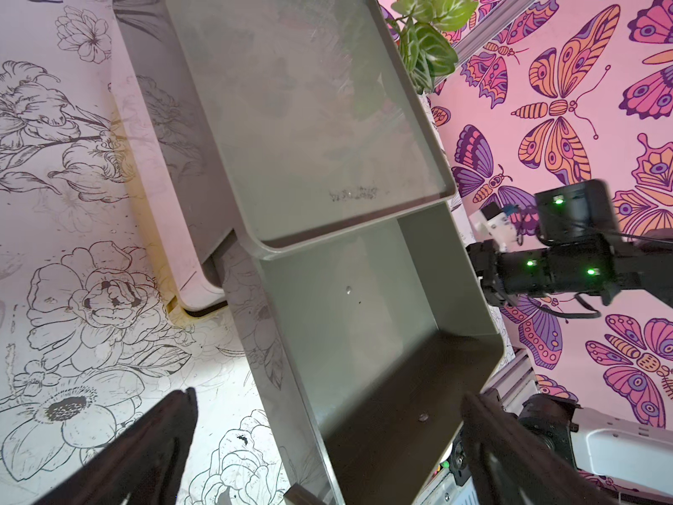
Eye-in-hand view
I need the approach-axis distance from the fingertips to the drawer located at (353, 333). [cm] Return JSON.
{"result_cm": 10.3}

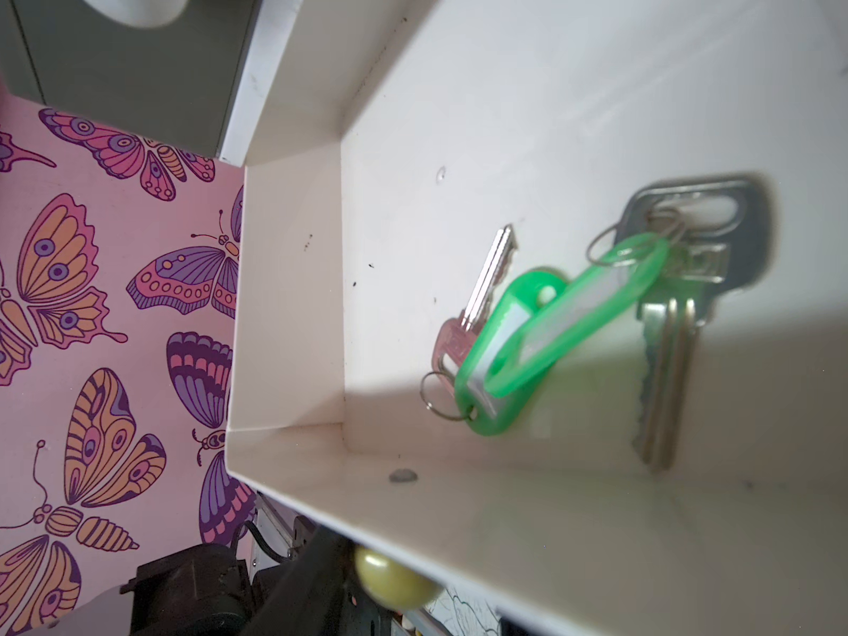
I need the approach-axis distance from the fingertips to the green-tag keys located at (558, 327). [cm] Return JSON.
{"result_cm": 1.8}

